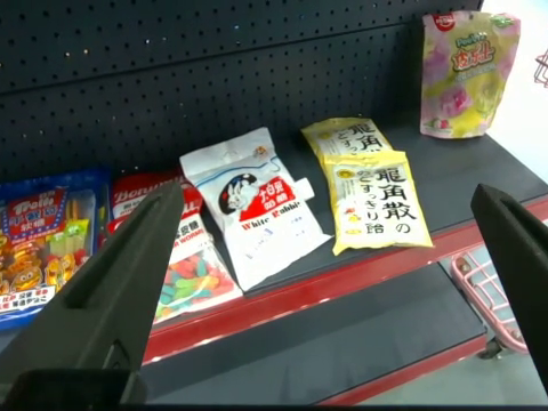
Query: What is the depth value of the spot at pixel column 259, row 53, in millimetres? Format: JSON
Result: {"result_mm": 571}
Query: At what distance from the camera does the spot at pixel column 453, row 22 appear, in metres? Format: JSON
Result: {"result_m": 0.586}
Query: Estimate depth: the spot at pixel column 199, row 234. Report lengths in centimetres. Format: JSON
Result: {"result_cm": 48.8}
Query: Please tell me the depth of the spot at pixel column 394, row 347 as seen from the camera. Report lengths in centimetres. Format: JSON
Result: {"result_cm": 81.0}
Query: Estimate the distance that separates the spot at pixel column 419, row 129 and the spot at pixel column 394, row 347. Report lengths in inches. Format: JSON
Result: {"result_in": 18.7}
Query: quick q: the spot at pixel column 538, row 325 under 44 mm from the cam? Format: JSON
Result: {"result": false}
